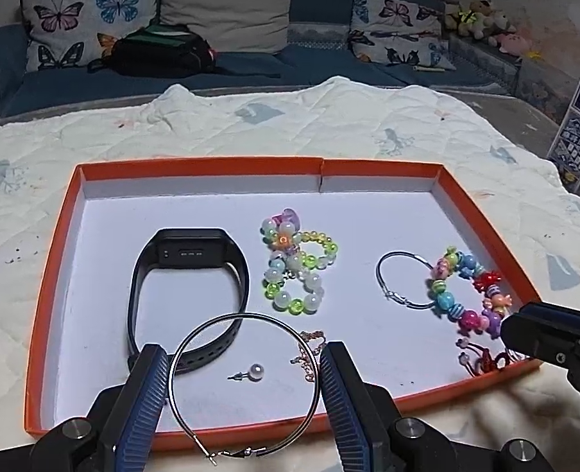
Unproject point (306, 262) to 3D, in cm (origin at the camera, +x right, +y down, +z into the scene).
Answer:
(1.1, 1.7, 25.1)

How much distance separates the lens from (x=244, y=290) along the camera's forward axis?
0.216 m

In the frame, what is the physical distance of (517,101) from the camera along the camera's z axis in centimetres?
67.5

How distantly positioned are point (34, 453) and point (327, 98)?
44.7cm

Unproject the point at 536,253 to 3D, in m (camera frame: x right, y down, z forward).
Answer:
(0.223, 0.013, 0.304)

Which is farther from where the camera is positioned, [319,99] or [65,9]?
[65,9]

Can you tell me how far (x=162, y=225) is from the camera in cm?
25.8

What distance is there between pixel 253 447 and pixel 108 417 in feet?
0.338

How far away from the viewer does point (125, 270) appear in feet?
0.735

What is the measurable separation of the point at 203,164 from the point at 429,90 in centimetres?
42.5

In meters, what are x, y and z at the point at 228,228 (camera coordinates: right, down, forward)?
(-0.042, -0.005, 0.267)

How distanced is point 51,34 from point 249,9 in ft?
2.896

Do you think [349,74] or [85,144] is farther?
[349,74]

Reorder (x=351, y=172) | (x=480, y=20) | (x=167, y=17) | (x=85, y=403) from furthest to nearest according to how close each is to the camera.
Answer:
1. (x=480, y=20)
2. (x=167, y=17)
3. (x=351, y=172)
4. (x=85, y=403)

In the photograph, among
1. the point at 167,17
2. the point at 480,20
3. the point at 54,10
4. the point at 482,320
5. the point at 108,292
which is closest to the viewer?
the point at 108,292

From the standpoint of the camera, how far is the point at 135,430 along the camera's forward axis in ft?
0.266

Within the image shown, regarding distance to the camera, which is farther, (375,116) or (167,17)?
(167,17)

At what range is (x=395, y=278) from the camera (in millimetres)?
260

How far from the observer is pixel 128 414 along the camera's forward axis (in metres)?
0.081

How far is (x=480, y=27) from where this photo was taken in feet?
6.069

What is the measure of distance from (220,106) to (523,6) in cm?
224.2

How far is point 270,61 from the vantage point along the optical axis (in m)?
1.576

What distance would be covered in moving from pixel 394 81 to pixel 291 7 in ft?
2.142
